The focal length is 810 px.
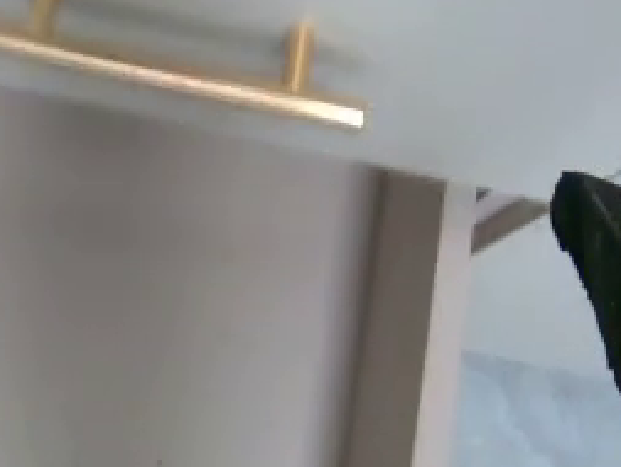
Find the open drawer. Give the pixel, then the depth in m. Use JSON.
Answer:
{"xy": [128, 362], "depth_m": 0.525}

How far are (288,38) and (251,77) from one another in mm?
35

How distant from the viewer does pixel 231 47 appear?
298 mm

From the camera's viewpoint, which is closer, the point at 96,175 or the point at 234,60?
the point at 234,60

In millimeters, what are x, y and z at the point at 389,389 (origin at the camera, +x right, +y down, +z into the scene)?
(44, 92, 486)

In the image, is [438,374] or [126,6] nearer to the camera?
[126,6]

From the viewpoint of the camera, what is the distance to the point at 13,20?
11.41 inches

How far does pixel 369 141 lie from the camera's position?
37.3 centimetres

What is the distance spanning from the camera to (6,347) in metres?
0.509

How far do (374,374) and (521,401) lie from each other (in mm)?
490

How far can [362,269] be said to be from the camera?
1.836 feet

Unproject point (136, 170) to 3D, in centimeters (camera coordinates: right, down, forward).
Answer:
(-12.3, -4.4, 55.1)

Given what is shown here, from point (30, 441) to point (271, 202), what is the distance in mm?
226

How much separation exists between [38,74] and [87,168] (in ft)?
0.715

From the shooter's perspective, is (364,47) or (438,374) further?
(438,374)

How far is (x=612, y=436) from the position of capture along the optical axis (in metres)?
0.959

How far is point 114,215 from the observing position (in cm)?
54.2

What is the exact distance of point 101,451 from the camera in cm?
51.0
